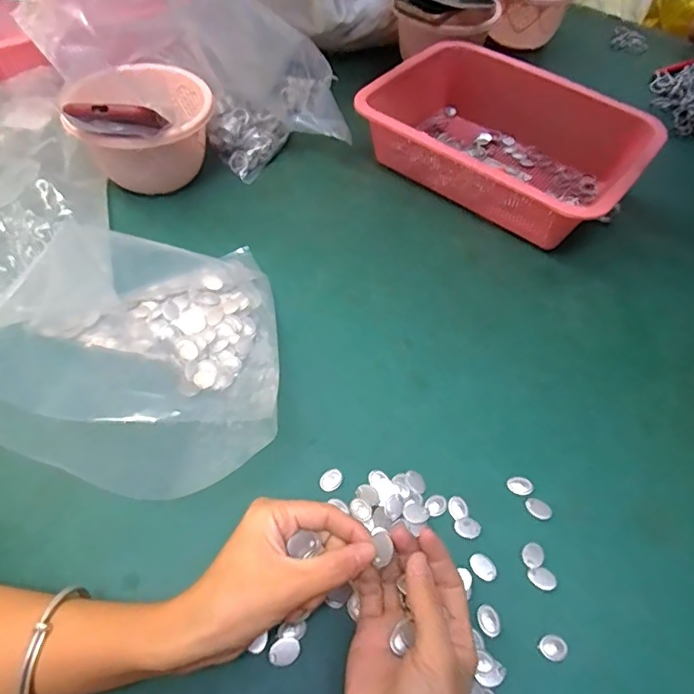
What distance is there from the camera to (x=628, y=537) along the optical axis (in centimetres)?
38.8

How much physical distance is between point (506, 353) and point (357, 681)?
302 mm

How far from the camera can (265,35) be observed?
25.84 inches

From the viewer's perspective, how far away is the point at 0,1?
28.96 inches

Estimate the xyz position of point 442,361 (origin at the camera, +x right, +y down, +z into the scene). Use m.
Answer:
(0.087, 0.013, 0.478)

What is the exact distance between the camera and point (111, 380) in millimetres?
445

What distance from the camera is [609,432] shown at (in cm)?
44.0

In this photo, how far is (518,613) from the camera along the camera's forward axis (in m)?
0.358

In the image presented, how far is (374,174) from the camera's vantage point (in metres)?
0.652

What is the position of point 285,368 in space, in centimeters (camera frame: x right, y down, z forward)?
(-5.5, 1.9, 46.2)

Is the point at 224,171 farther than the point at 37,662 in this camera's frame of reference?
Yes

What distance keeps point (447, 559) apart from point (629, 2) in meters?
1.872

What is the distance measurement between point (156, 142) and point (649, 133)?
537mm

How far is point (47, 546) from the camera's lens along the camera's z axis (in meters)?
0.364

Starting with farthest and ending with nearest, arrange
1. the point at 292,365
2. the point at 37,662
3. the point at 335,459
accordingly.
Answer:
the point at 292,365 → the point at 335,459 → the point at 37,662

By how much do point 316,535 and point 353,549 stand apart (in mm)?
30

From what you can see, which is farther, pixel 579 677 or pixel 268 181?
pixel 268 181

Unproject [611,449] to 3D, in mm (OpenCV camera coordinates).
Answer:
(218, 84, 431)

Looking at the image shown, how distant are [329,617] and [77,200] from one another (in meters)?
0.499

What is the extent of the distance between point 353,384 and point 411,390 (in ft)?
0.168

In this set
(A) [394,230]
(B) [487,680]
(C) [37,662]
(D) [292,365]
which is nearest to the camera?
(C) [37,662]

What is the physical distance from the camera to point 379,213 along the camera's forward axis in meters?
0.612
